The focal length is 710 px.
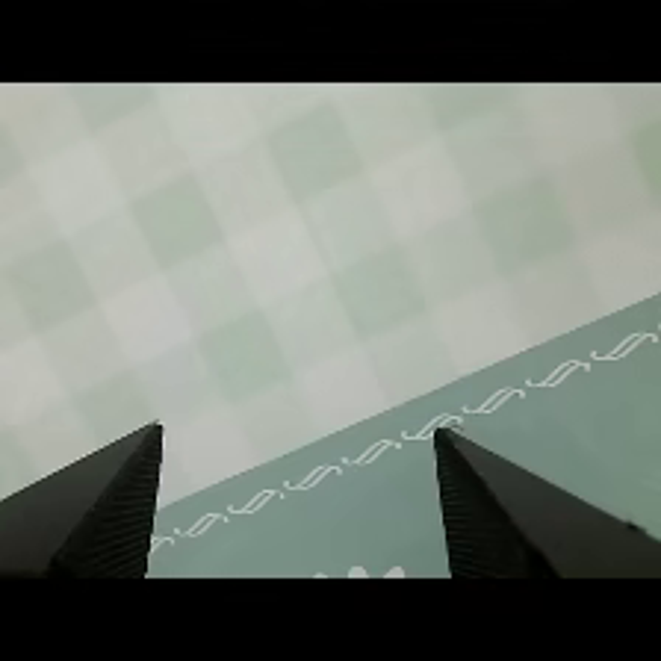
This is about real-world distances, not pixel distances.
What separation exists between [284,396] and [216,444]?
4.6 cm

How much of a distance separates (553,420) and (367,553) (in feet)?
0.40

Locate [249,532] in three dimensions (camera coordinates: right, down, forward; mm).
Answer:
(-32, 105, 390)

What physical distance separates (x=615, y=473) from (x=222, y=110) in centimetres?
27.2

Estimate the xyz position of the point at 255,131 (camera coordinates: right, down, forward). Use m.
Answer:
(-0.026, -0.103, 0.346)

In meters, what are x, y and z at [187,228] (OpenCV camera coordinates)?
(-0.061, -0.057, 0.359)

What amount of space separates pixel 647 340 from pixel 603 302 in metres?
0.03

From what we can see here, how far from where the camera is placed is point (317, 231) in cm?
35.4

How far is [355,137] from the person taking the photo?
0.34 metres

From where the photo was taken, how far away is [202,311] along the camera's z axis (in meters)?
0.37

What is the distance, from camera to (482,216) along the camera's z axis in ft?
1.14

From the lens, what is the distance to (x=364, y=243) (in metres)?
0.35

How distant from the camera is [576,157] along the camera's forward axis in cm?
33.6

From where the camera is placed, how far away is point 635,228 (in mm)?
341

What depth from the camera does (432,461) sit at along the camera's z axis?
1.228 ft

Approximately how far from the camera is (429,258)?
352 millimetres

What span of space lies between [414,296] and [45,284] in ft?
0.63

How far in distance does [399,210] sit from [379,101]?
5.3cm
